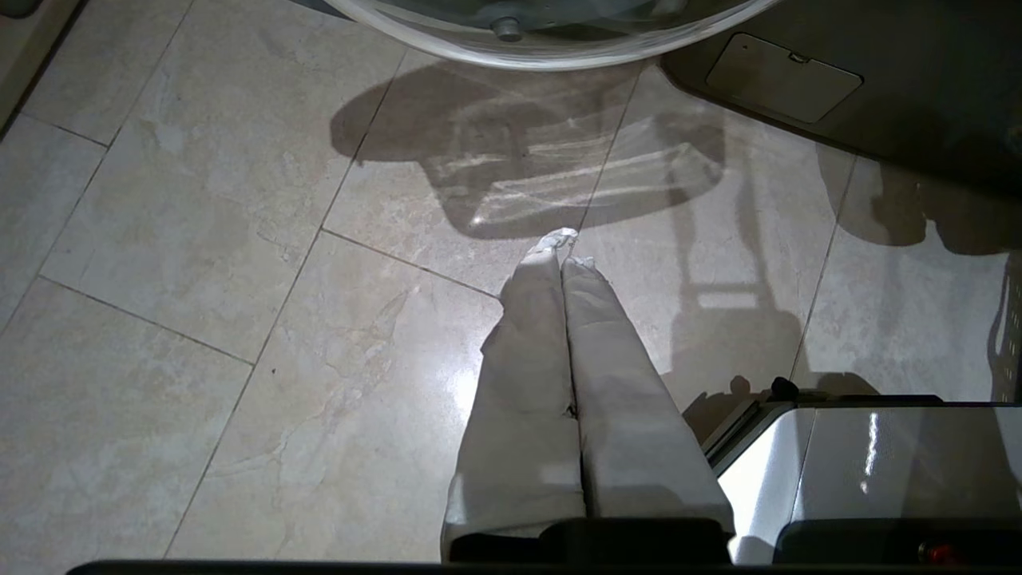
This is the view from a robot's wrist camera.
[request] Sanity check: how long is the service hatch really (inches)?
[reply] 6.4 in.
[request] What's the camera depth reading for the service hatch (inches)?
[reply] 25.7 in from the camera.
